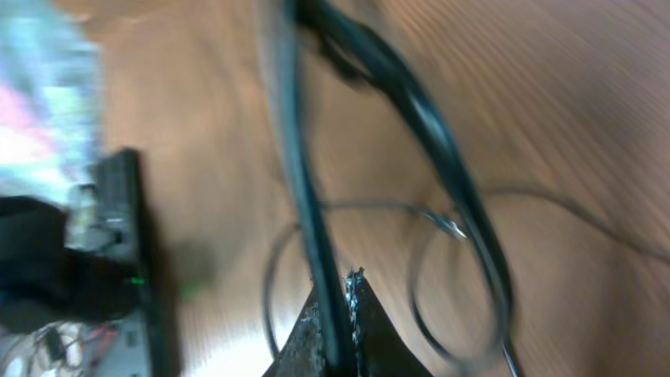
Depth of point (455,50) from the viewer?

39.7 centimeters

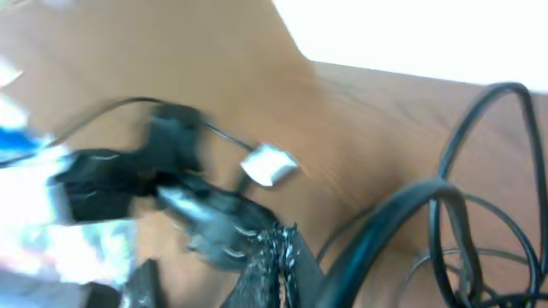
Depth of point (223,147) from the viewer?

85.3 centimeters

